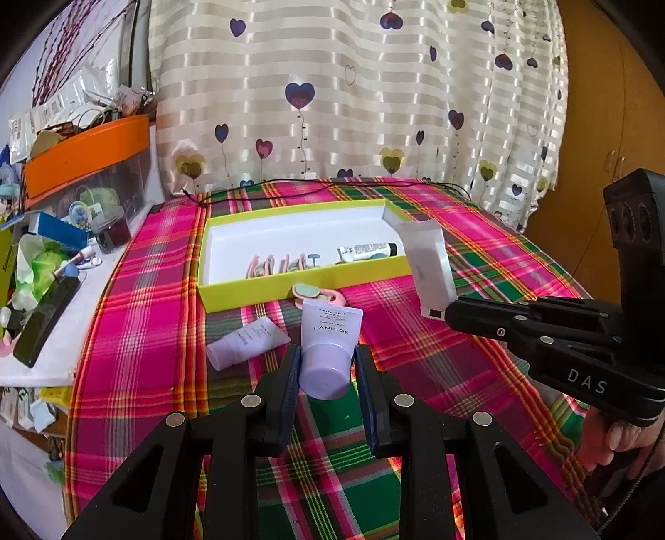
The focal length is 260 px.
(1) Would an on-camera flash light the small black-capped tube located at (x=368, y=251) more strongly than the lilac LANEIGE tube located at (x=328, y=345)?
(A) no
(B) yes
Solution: (A)
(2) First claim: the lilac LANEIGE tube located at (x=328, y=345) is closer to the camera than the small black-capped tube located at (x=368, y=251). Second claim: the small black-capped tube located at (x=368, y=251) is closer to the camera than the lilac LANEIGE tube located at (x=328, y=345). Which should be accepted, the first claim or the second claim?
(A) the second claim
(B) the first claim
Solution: (B)
